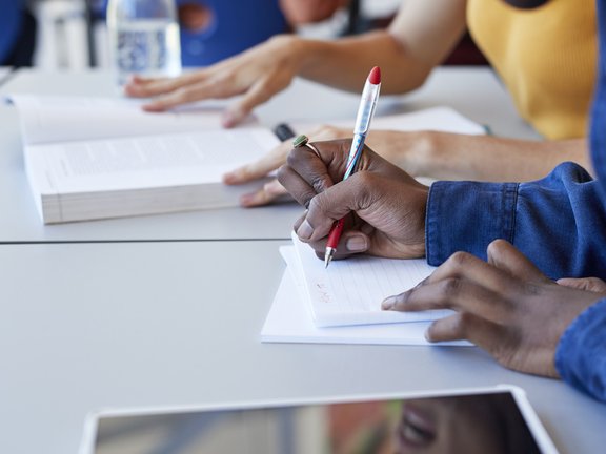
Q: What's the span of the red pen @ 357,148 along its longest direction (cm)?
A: 15.0 cm
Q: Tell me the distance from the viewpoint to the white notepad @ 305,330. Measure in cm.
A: 92.6 cm
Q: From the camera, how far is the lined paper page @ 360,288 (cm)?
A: 96.9 cm
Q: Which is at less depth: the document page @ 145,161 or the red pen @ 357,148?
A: The red pen
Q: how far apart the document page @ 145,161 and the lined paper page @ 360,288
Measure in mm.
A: 317 mm
